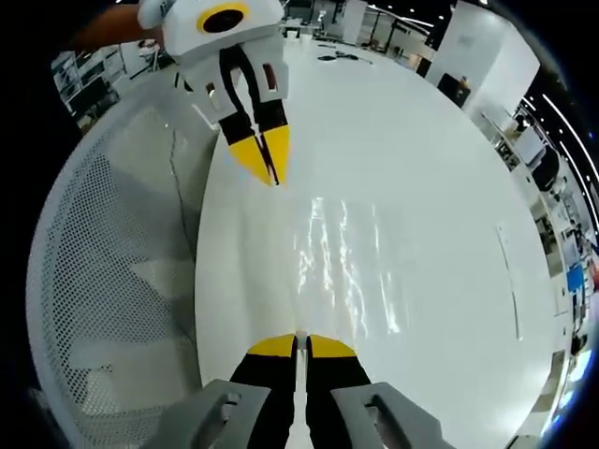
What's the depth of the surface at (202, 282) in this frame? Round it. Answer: 18 cm.
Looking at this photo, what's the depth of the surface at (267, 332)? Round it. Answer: 17 cm.
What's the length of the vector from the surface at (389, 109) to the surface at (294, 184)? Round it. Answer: 40 cm.
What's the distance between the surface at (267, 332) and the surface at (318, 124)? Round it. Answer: 34 cm.
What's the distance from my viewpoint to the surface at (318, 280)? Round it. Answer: 20 cm.
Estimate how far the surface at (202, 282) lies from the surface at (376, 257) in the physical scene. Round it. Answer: 20 cm.
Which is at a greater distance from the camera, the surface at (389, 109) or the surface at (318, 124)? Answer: The surface at (389, 109).
